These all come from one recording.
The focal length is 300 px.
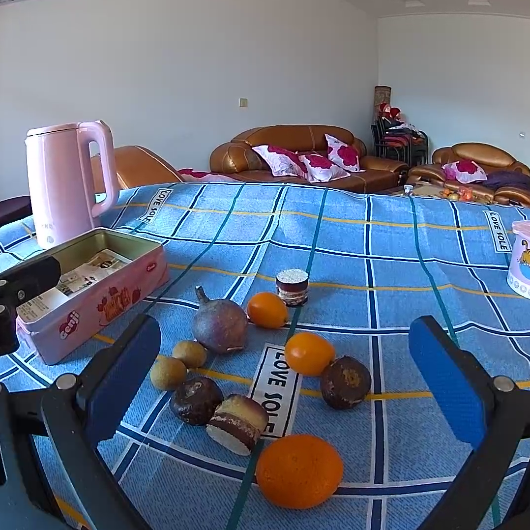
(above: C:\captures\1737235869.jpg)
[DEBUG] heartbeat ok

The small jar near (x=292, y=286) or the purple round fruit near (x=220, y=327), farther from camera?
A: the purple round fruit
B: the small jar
B
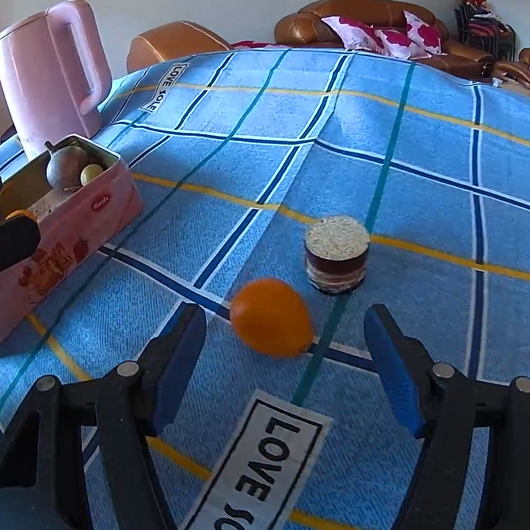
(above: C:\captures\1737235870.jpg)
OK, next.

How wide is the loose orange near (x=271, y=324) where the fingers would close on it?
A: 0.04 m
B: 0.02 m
A
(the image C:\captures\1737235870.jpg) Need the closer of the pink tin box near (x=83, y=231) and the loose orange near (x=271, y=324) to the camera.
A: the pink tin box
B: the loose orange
B
